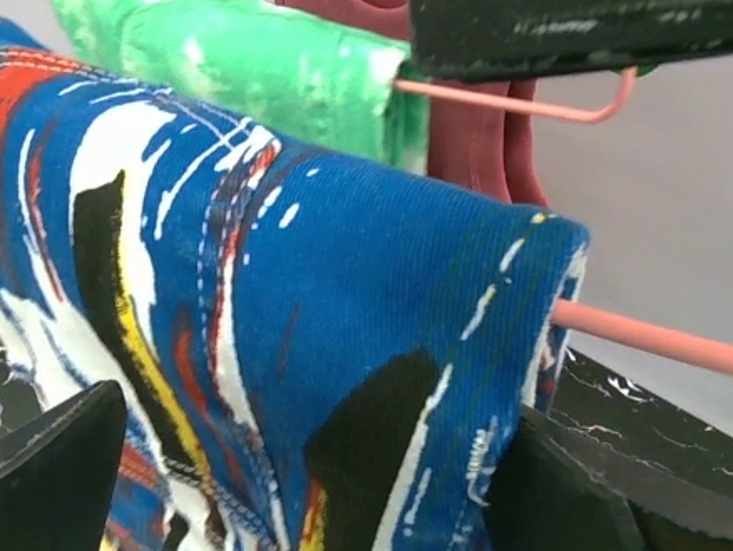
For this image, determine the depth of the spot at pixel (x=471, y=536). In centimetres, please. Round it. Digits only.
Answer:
12
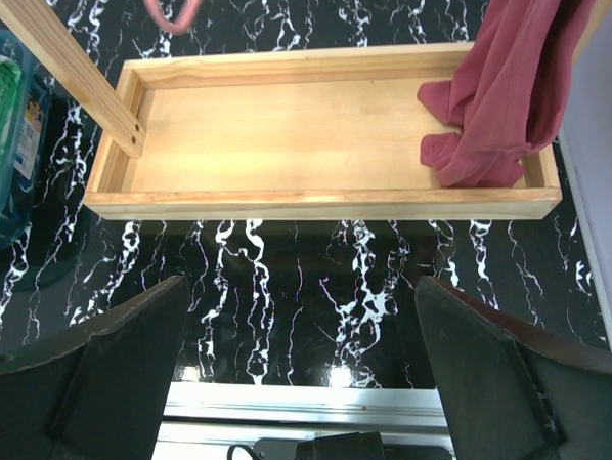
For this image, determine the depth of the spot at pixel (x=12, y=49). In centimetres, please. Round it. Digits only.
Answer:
58
